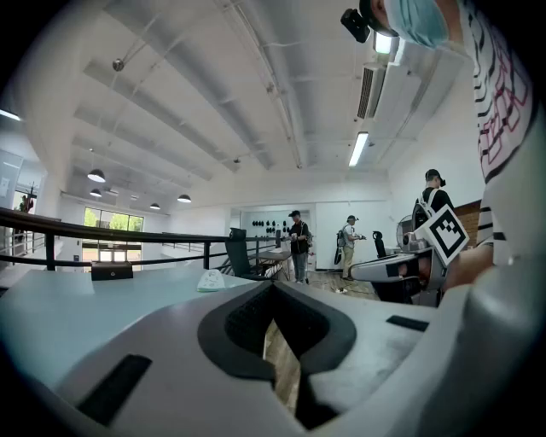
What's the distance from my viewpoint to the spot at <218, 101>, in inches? 83.1 inches
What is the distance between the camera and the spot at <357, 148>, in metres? 2.337 metres
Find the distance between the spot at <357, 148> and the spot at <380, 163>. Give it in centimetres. 191.3 centimetres
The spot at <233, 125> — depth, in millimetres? 2749 millimetres
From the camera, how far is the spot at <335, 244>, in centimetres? 377.8 centimetres
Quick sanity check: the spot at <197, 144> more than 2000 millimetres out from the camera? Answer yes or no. yes
